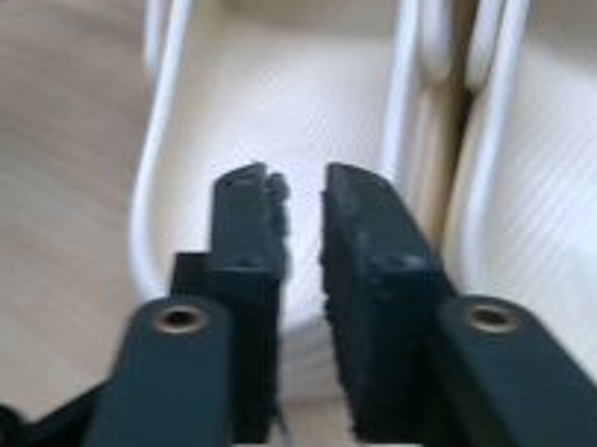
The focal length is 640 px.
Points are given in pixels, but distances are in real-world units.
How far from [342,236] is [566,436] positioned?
0.040 m

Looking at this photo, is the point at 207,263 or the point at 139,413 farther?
the point at 207,263

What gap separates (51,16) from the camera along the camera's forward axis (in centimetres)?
32.3

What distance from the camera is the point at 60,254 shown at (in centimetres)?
23.4

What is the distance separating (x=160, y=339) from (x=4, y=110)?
0.850ft

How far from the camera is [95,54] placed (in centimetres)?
29.8

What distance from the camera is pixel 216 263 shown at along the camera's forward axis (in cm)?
8.1

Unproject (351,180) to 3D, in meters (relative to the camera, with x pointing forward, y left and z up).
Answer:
(0.103, -0.008, 0.007)

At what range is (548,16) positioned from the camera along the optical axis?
0.645 feet

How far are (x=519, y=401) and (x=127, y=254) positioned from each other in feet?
0.610

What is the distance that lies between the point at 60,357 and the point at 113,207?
0.061 metres

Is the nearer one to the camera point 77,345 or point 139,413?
point 139,413

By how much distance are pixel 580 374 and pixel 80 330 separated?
7.12 inches

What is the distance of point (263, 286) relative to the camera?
0.263 feet

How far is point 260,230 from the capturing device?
8.9cm

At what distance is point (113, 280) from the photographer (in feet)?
0.733

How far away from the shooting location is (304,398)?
185mm

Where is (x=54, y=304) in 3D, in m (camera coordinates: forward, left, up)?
(0.222, 0.087, -0.029)

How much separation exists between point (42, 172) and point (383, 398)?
217mm

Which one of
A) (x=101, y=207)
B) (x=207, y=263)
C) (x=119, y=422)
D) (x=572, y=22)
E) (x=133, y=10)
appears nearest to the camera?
(x=119, y=422)

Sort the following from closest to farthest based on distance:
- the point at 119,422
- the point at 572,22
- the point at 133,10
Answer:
the point at 119,422
the point at 572,22
the point at 133,10

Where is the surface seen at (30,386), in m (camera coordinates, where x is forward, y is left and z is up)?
(0.206, 0.088, -0.054)
